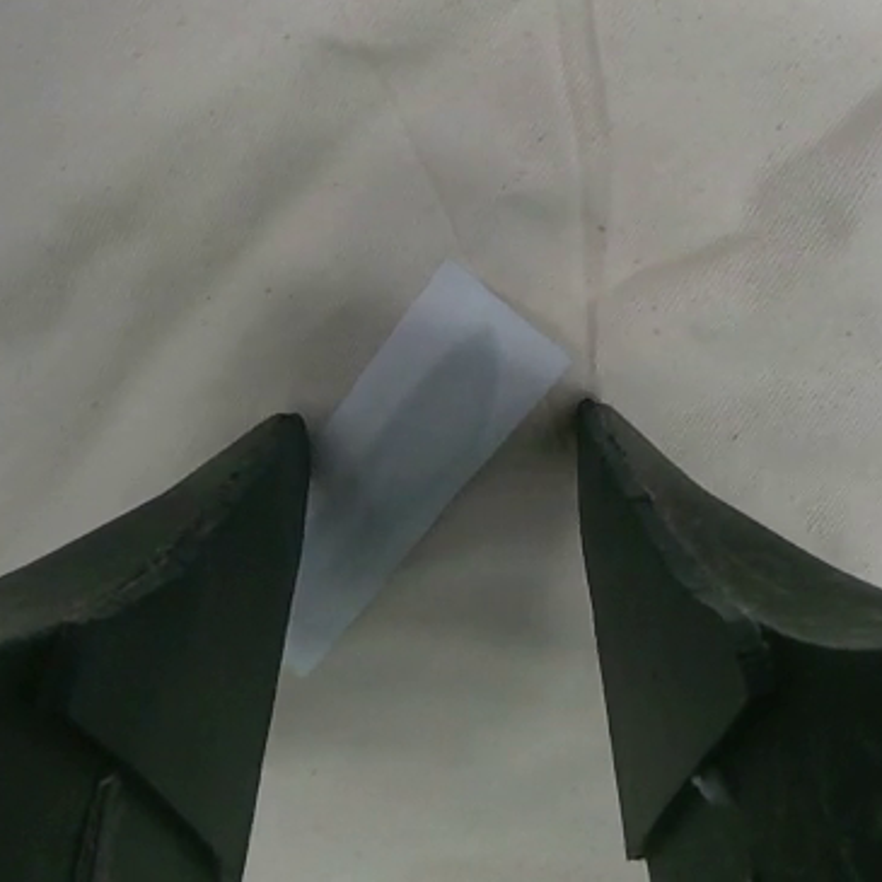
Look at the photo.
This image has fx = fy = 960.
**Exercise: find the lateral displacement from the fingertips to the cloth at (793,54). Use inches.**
2.0in to the right.

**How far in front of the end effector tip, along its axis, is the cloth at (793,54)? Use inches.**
Approx. 1.2in.

